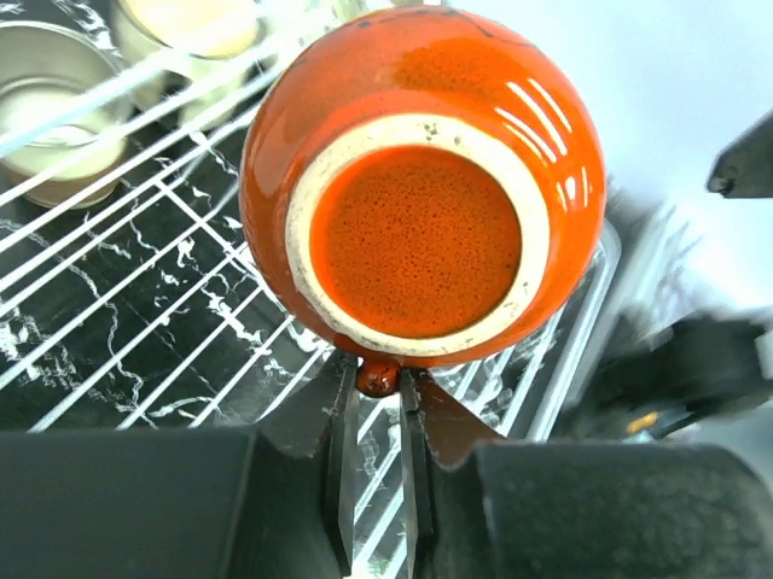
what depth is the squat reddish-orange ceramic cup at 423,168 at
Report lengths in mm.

87 mm, roughly.

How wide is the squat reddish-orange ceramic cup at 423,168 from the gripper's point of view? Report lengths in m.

Approximately 0.08 m.

